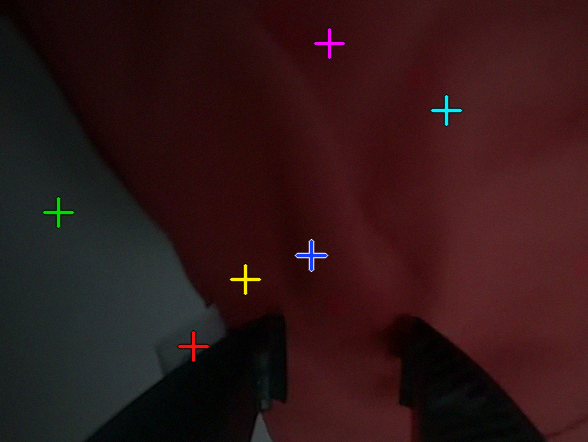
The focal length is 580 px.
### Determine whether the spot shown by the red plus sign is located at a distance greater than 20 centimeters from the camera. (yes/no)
no

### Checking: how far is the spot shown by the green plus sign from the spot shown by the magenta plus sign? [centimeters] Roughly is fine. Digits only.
7

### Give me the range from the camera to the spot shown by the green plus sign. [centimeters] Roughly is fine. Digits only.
13

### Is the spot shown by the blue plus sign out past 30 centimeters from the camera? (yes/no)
no

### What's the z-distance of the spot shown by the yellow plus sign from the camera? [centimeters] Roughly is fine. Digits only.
14

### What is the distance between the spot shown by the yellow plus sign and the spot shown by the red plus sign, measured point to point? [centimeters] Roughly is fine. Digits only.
2

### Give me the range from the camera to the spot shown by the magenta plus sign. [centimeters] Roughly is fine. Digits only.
13

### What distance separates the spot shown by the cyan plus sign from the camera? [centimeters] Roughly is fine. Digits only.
14

